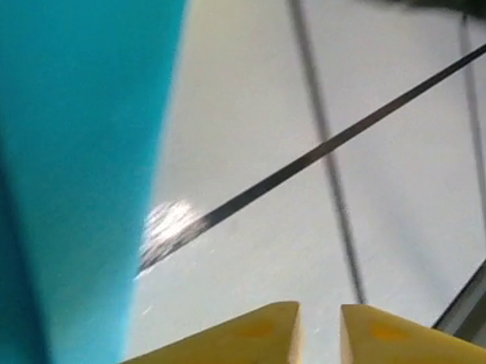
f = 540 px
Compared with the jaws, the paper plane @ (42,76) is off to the left.
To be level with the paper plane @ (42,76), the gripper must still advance 3 cm.
